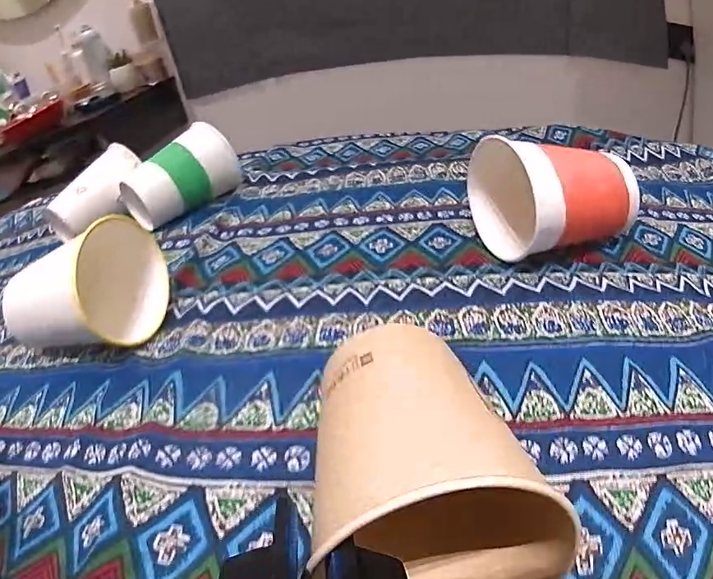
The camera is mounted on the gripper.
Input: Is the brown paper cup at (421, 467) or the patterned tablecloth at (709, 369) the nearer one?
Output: brown paper cup
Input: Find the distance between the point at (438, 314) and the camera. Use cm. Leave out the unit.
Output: 25.7
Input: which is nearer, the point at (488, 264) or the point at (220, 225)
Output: point at (488, 264)
